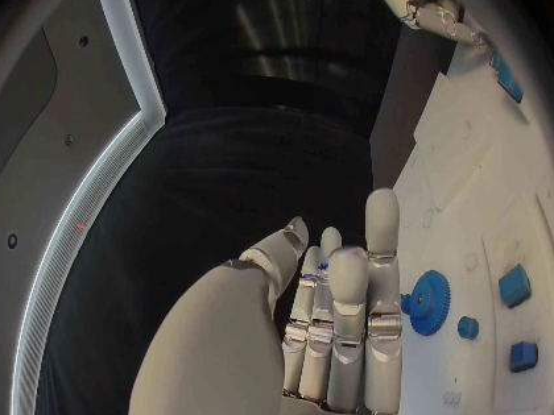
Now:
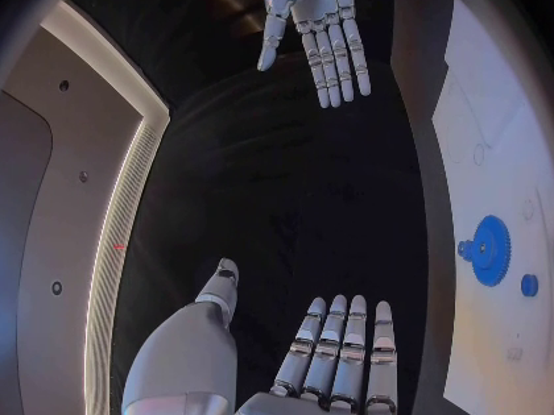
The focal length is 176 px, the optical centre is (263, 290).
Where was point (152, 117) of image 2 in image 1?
[148, 114]
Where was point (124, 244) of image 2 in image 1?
[87, 226]
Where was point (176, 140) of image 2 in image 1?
[163, 145]
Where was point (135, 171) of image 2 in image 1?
[117, 159]
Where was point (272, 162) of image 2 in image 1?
[245, 197]
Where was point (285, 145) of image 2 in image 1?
[261, 185]
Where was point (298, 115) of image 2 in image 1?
[279, 162]
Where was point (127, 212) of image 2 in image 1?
[99, 195]
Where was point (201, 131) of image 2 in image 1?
[188, 145]
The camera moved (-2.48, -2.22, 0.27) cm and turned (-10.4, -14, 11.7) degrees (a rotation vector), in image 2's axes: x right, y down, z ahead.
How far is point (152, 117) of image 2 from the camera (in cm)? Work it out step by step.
Match in image 1: (148, 114)
Lens distortion: too large to triangulate
Depth by eye: about 104.1 cm
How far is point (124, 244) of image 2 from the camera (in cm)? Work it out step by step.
Match in image 1: (87, 226)
Lens distortion: too large to triangulate
Depth by eye: about 106.0 cm
